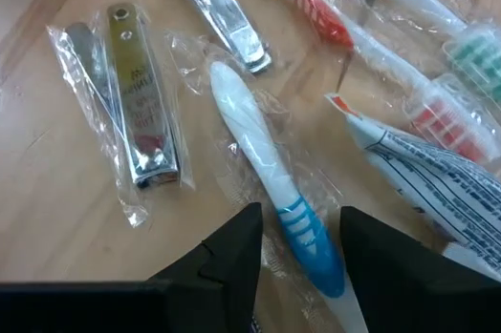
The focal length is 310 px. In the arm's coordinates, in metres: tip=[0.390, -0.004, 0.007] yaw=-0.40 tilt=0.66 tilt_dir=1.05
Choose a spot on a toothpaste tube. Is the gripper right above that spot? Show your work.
Toothpaste tube: at (462, 199)
Where the gripper would land: (301, 217)
Offset right in the image: about 0.047 m
Offset up in the image: about 0.004 m
Image right, in the arm's axes = (cos(yaw), sin(yaw)) = (cos(-0.40), sin(-0.40)) = (0.921, -0.389)
Image up, in the arm's axes = (-sin(yaw), cos(yaw)) = (0.389, 0.921)
Move = offset right * image right + offset up * image up = 0.047 * (0.921, -0.389) + 0.004 * (0.389, 0.921) = (0.045, -0.015) m
New position = tip + move = (0.390, -0.004) + (0.045, -0.015) = (0.435, -0.019) m
Distance to move = sqrt(0.045^2 + (-0.015)^2) = 0.047 m
Lined up (within 0.02 m)? 0.047 >= 0.02, so no
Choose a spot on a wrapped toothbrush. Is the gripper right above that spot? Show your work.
Wrapped toothbrush: at (271, 171)
Where the gripper would land: (301, 217)
Offset right in the image: about -0.011 m
Offset up in the image: about 0.016 m
Image right, in the arm's axes = (cos(yaw), sin(yaw)) = (cos(-0.40), sin(-0.40)) = (0.921, -0.389)
Image up, in the arm's axes = (-sin(yaw), cos(yaw)) = (0.389, 0.921)
Move = offset right * image right + offset up * image up = -0.011 * (0.921, -0.389) + 0.016 * (0.389, 0.921) = (-0.004, 0.019) m
New position = tip + move = (0.390, -0.004) + (-0.004, 0.019) = (0.386, 0.015) m
Distance to move = sqrt((-0.004)^2 + 0.019^2) = 0.019 m
Lined up (within 0.02 m)? 0.019 < 0.02, so yes
